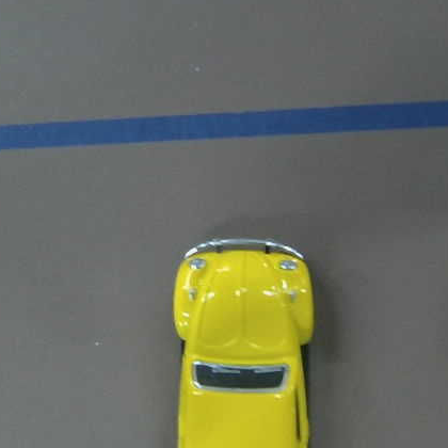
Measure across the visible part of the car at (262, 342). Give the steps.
Real size ≈ 4.3 cm
Edge pixels: (181, 342), (307, 342)
Size in pixels = 307 - 181 = 126 px
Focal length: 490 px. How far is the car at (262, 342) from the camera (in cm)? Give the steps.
Distance = focal length * real size / size in pixels = 490 * 4.3 / 126 = 16.7 cm
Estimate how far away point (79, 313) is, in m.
0.19
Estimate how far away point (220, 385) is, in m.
0.15
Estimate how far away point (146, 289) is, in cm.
19.1
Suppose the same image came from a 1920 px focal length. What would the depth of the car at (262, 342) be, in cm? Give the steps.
Distance = focal length * real size / size in pixels = 1920 * 4.3 / 126 = 65.5 cm
